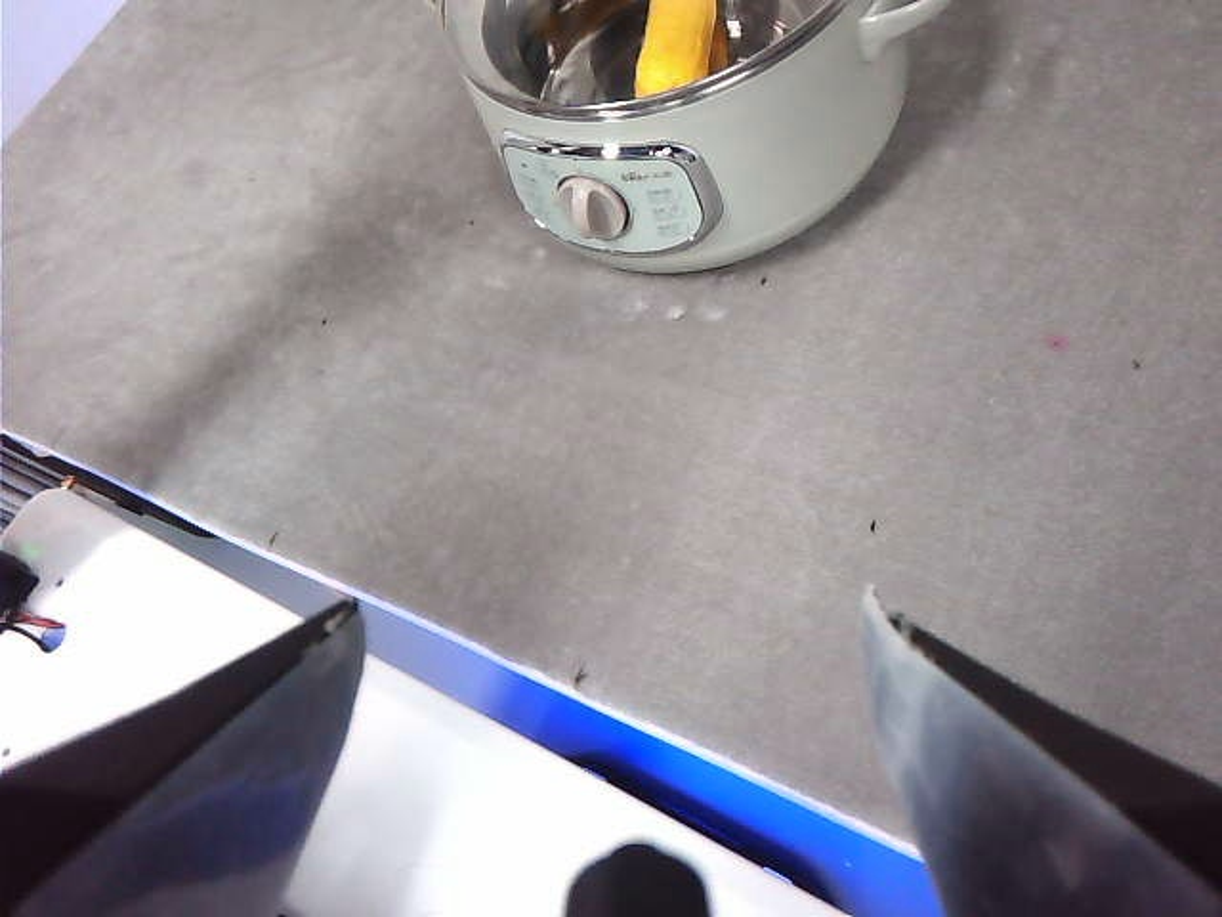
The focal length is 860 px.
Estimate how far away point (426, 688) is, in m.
0.449
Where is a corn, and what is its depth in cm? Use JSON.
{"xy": [673, 44], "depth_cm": 50.0}
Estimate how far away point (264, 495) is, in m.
0.533
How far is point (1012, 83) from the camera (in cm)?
51.2
